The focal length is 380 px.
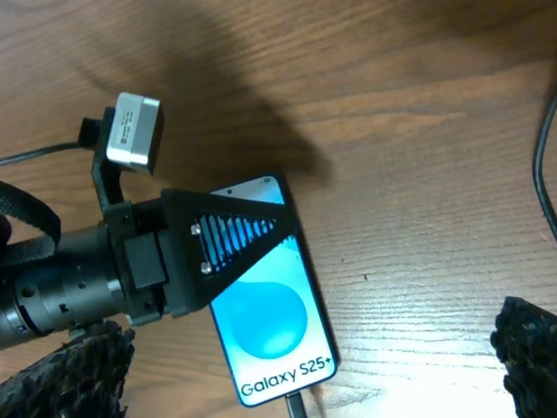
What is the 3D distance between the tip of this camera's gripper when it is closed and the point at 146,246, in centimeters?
12.0

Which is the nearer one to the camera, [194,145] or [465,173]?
[465,173]

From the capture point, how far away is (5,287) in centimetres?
19.7

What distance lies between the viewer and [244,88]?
11.70 inches

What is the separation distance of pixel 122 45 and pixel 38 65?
0.128m

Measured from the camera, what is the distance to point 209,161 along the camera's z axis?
1.047 feet

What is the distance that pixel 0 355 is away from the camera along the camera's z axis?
50.1cm

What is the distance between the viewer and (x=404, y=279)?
0.823 feet

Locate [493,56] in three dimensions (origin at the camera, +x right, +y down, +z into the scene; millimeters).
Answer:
(128, -90, 215)

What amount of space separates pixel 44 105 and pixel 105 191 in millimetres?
274

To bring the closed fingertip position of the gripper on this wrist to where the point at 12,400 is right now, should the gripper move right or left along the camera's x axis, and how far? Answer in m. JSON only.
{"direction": "left", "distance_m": 0.048}

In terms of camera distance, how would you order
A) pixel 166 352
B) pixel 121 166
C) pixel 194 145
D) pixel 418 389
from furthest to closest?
pixel 166 352 → pixel 194 145 → pixel 418 389 → pixel 121 166

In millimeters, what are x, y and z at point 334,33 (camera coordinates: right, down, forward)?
(40, -123, 259)

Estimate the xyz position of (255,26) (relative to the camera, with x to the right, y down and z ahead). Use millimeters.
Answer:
(-17, -140, 288)

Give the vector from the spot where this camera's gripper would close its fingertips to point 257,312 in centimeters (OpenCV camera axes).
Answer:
(-2.0, 4.4, 19.3)

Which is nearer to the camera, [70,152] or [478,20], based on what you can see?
[478,20]

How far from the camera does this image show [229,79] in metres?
0.303

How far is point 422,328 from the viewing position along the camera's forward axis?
248mm

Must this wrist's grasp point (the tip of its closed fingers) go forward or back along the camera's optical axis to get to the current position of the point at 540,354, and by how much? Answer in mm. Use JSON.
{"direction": "back", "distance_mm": 18}

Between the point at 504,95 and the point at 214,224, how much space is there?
18.5 cm

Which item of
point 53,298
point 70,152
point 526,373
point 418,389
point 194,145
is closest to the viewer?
point 526,373

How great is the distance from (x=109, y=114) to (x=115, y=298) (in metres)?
0.104

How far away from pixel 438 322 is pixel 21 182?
464 millimetres

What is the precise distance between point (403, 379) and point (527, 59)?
0.217 meters

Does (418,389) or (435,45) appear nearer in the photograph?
(435,45)

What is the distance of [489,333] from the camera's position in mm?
229

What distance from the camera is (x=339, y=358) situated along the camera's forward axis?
27.8 cm
